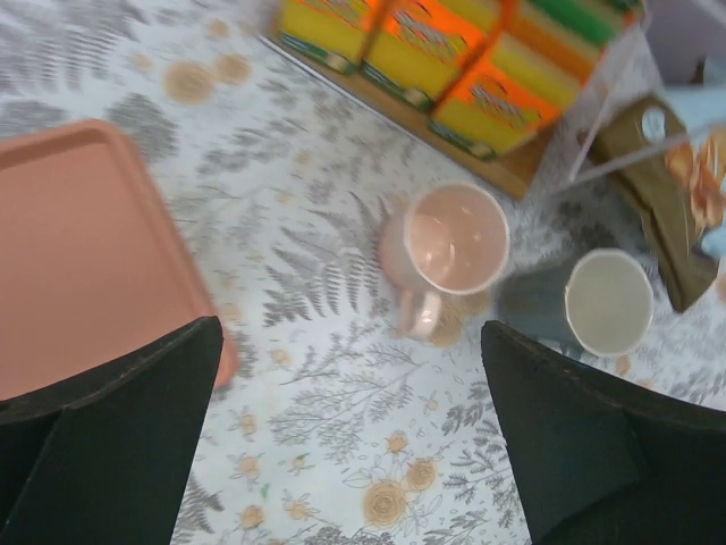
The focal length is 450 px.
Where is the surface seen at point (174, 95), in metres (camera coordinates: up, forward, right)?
(0.156, 0.382, -0.156)

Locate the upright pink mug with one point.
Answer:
[448, 244]

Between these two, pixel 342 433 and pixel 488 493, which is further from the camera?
pixel 488 493

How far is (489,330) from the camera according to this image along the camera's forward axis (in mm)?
147

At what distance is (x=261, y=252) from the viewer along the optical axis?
390mm

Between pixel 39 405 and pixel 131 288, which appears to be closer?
pixel 39 405

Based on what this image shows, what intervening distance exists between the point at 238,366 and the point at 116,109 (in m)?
0.239

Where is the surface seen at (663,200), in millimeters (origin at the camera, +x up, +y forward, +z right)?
(64, 371, 261)

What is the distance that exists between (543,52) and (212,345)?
302mm

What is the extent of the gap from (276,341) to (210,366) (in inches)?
9.85

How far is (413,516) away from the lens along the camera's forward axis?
405 mm

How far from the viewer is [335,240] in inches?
16.01

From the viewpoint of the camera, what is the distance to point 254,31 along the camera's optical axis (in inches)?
15.87

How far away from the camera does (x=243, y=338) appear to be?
0.381 m

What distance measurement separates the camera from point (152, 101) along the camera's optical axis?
0.378m

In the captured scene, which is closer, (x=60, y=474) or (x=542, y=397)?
(x=60, y=474)

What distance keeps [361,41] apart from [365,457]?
35.2 cm

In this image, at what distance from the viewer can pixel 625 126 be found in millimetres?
384
